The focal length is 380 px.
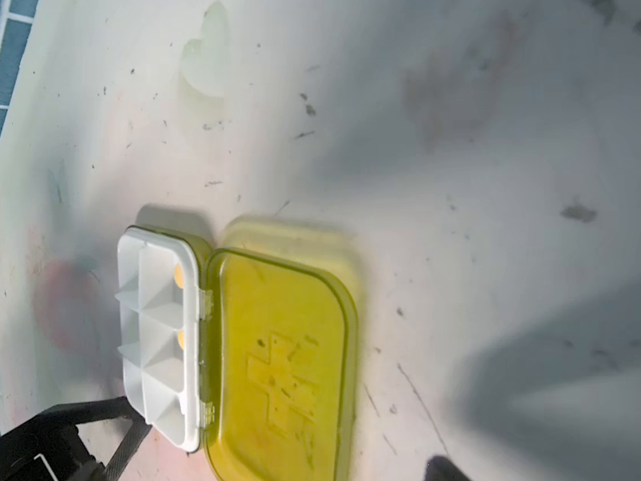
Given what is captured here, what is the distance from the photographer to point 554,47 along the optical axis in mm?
92

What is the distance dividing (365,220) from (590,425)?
0.224 ft

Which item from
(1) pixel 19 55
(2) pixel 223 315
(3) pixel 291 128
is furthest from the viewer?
(1) pixel 19 55

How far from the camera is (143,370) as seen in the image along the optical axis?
0.615 feet

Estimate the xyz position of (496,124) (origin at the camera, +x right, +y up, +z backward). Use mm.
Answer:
(40, 25, -100)

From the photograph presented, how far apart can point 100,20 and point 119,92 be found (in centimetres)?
4.3

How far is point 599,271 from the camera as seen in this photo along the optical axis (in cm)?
9.2

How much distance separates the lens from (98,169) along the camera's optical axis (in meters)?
0.228

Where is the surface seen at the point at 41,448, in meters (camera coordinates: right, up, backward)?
(-0.159, -0.111, -0.192)

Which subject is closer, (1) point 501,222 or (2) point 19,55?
(1) point 501,222

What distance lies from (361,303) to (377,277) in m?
0.010

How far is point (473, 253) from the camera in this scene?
0.345ft

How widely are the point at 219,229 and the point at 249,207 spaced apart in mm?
22

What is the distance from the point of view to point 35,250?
1.071ft

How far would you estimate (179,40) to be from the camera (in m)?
0.166

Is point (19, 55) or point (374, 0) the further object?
point (19, 55)

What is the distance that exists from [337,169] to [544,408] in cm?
7.8

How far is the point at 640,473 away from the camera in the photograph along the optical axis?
0.091m

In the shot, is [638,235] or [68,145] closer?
[638,235]

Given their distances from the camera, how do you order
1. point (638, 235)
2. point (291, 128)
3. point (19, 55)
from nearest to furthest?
point (638, 235) → point (291, 128) → point (19, 55)

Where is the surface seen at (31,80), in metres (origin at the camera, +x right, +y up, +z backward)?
(-0.237, 0.123, -0.284)

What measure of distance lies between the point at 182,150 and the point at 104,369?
0.174 metres

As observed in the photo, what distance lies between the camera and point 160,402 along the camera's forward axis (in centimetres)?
18.5
